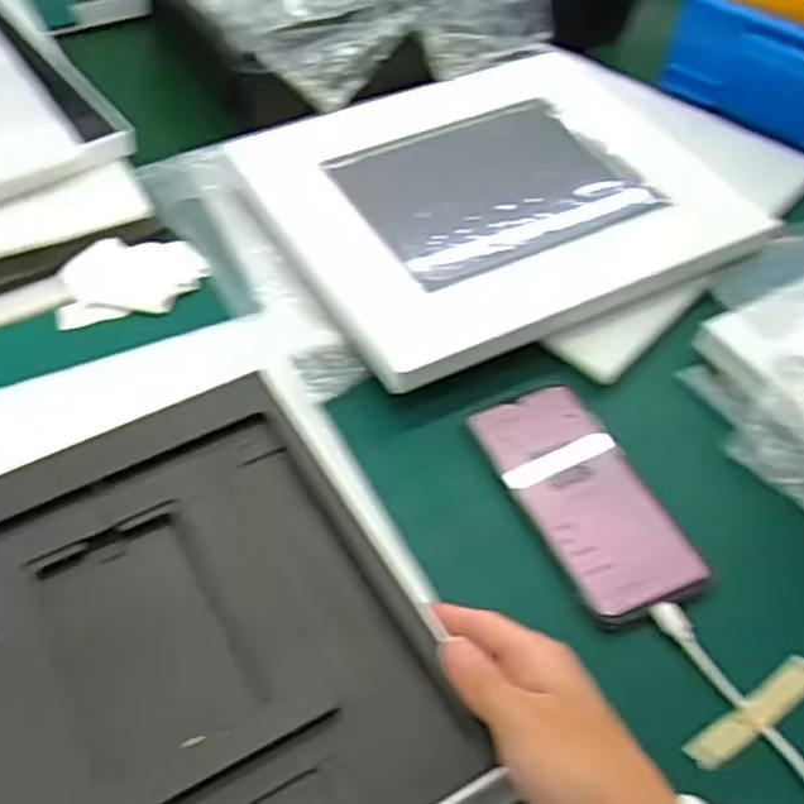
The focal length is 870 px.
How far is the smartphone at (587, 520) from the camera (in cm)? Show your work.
Opposite edges: (518, 397), (660, 603)
Physical span parallel to the image plane ≈ 14.1 cm
Span in the image = √((660 − 518)² + (603 − 397)²) = 250 px
Distance from the camera = focal length × physical span ÷ span in the image = 870 × 14.1 ÷ 250 = 49.1 cm
